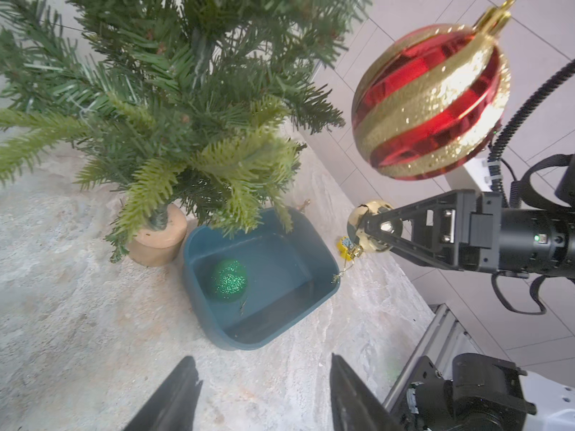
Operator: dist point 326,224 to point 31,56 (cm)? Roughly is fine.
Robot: 51 centimeters
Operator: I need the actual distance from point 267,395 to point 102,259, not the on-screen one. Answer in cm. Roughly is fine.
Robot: 26 centimeters
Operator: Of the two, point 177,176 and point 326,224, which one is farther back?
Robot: point 326,224
